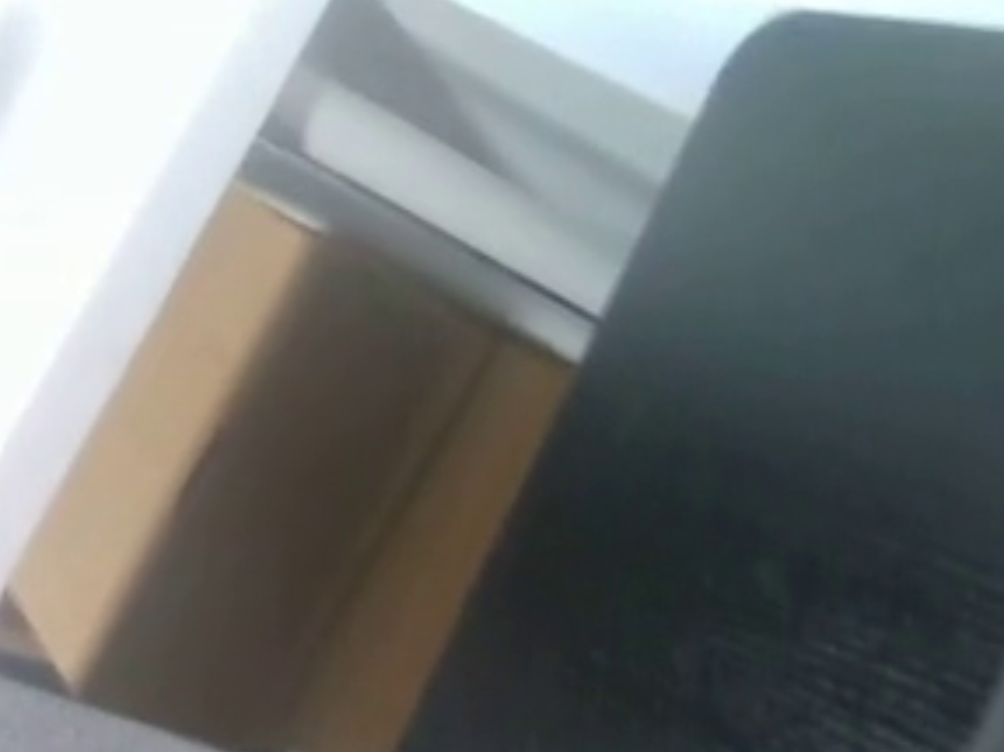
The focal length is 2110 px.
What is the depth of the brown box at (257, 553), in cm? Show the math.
Real size ≈ 43.7 cm
Endpoints: (172, 725), (399, 271)
Apparent size = √((399 - 172)² + (725 - 271)²) = 508 px
Distance from the camera = focal length × real size / apparent size = 2110 × 43.7 / 508 = 181.5 cm
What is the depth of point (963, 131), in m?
0.703
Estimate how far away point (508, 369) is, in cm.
198.0
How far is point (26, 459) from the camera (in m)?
1.139
